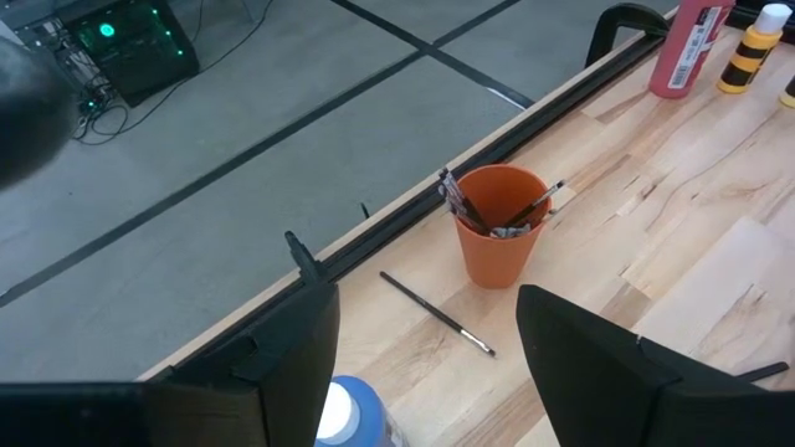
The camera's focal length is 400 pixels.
Which way, left or right, should the blue bottle located at (357,424) be dragged across the image to reach the orange plastic cup located at (501,186)? -> right
Say whether the orange plastic cup located at (501,186) appears up or down from the blue bottle located at (357,424) in the image. -> up
would the orange plastic cup located at (501,186) travel farther from the camera or closer to it on its way to the blue bottle located at (357,424)? -> closer
